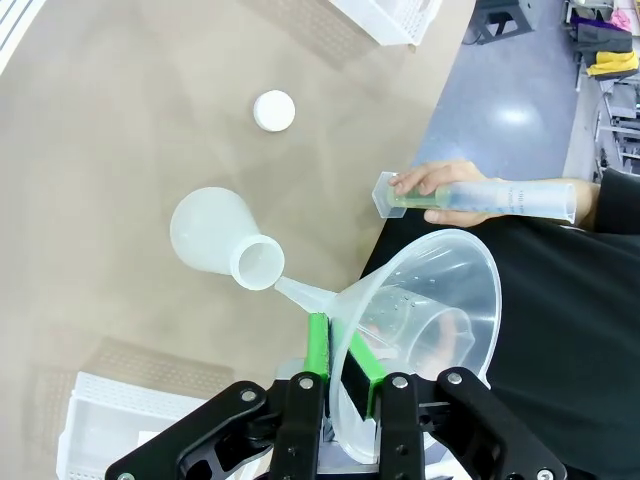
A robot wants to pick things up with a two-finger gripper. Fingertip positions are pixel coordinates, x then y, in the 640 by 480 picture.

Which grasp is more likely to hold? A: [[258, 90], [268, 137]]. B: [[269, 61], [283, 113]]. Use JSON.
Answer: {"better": "A", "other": "finger_hits_object"}

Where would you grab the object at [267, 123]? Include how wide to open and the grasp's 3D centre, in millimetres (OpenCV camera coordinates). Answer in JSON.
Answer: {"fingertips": [[265, 85], [278, 138]], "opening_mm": 73, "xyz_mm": [-64, -175, 448]}

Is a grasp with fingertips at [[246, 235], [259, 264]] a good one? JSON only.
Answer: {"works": false, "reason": "too_narrow"}

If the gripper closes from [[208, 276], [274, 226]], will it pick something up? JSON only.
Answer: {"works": true}

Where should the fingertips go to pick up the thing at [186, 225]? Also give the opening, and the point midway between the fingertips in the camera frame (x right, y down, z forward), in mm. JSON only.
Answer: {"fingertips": [[203, 280], [278, 221]], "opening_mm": 89, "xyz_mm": [-73, 3, 325]}

